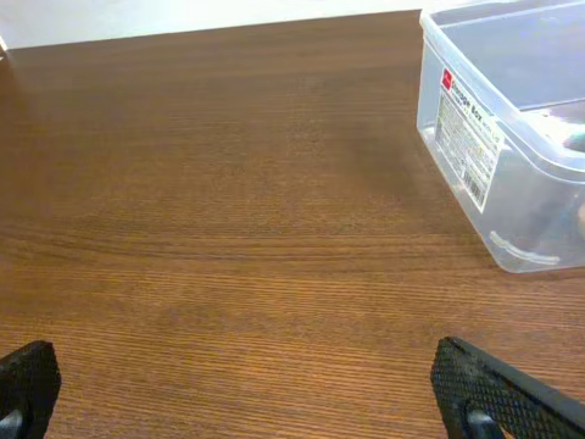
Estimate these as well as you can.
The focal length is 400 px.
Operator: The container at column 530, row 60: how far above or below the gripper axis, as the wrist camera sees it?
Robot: up: 5.0 centimetres
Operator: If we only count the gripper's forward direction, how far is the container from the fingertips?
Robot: about 26.2 centimetres
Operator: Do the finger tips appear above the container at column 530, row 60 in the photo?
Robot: no
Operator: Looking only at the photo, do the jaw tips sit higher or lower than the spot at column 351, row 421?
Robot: higher
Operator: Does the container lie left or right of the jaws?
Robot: right
